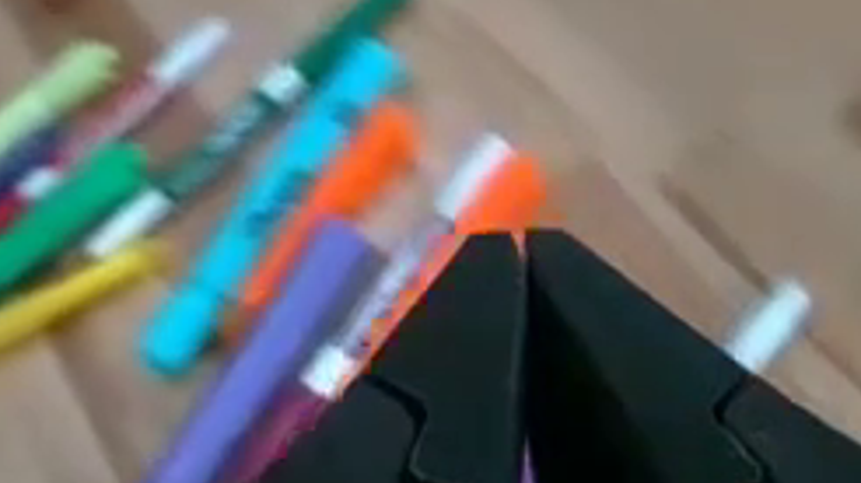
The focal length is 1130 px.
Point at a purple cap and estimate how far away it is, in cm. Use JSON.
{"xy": [341, 253], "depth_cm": 32.9}
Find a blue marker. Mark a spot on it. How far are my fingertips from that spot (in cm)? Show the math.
Where the fingertips would meet: at (528, 276), depth ≈ 10.9 cm
Blue marker: at (372, 75), depth ≈ 36.1 cm
Ahead = object depth - fingertip depth = 36.1 - 10.9 = 25.2 cm
Right of the fingertips ≈ -2.5 cm
Down from the fingertips ≈ -2.1 cm
Total distance = √(ahead² + right² + down²) = √(25.2² + (-2.5)² + (-2.1)²) = 25.4 cm
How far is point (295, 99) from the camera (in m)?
0.37
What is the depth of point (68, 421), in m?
0.35
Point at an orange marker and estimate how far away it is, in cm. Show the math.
Position in the image: (372, 166)
Edge pixels: (231, 339), (412, 113)
Size in pixels = √((412 - 231)² + (339 - 113)²) = 290 px
Physical size ≈ 8.8 cm
Distance = focal length × physical size / size in pixels = 1130 × 8.8 / 290 = 34.3 cm
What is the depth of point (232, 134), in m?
0.37
